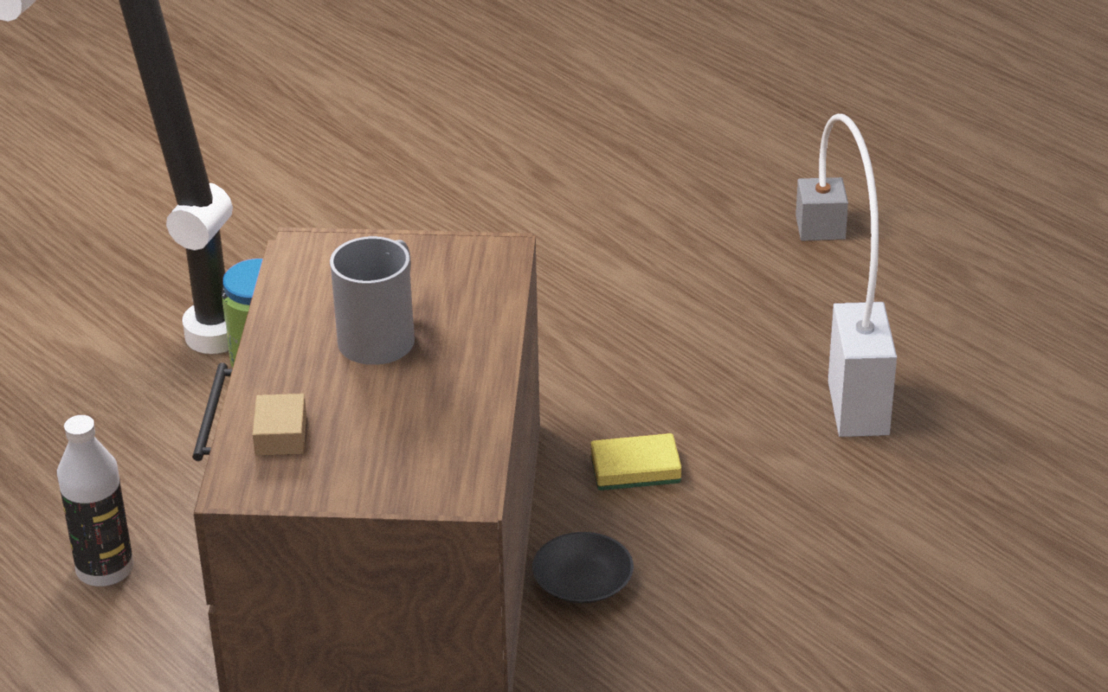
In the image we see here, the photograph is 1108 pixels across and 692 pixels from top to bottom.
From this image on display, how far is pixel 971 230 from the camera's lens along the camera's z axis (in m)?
3.053

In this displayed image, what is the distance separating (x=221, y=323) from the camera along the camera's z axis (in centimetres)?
286.2

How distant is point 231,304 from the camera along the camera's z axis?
276.9 centimetres

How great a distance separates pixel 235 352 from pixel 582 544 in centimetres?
51.9

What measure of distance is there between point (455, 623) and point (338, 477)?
185mm

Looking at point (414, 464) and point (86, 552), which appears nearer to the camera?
point (414, 464)

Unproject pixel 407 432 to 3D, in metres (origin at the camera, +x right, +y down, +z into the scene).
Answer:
(-0.145, 0.085, 2.326)

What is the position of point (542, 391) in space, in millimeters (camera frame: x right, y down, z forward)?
(-14, 54, 2806)

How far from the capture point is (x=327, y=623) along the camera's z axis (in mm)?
2316

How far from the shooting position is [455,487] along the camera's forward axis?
88.98 inches

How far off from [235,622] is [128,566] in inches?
11.14

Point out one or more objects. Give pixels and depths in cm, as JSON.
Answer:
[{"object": "box", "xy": [280, 424], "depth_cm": 229.5}, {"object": "mug", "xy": [373, 299], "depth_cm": 236.1}]

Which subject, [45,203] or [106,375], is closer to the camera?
[106,375]

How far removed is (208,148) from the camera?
323.4 cm

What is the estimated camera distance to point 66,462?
2468 mm

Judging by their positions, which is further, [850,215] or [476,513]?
[850,215]

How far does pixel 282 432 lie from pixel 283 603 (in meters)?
0.168

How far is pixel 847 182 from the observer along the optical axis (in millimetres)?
3144
